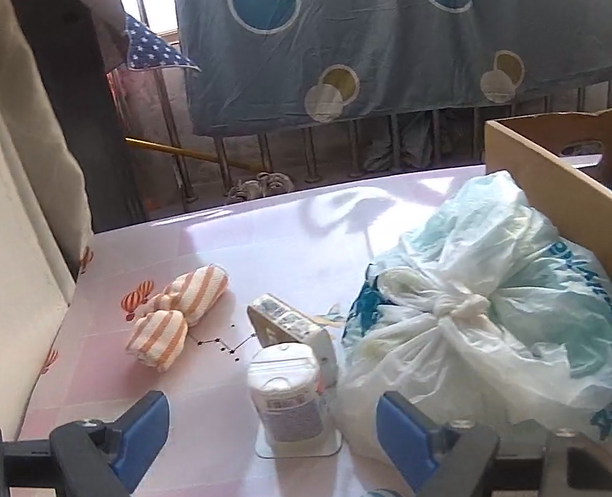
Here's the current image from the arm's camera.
Operator: Tell me if the spot at pixel x=604, y=331 is nearer to the camera than 10 centimeters. Reply YES or NO.
Robot: NO.
Operator: How far does the camera sit from the spot at pixel x=398, y=186? In centimeters, please.
Robot: It's about 59.6 centimeters away.
Operator: Give me the range from the camera to the spot at pixel x=281, y=37. In centimeters, please.
Robot: It's roughly 134.7 centimeters from the lens.
